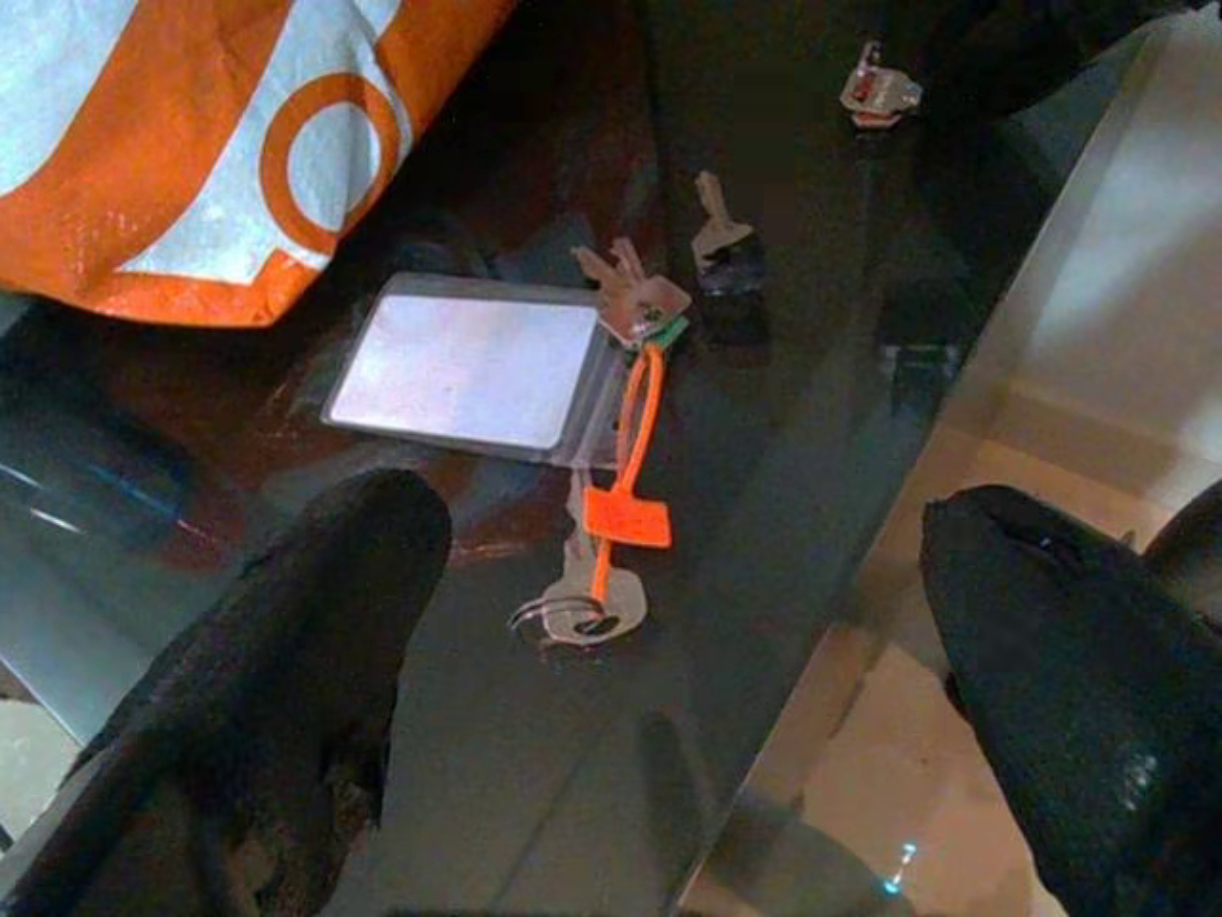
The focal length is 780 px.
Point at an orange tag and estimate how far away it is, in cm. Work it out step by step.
Pixel: (617, 516)
Edge pixels: (585, 512), (668, 526)
Span in the image = √((668 − 585)² + (526 − 512)²) = 84 px
Real span ≈ 2.3 cm
Depth = focal length × real span / span in the image = 780 × 2.3 / 84 = 21.4 cm
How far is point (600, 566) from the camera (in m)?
0.207
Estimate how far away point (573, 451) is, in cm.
23.0
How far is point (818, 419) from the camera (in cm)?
22.5
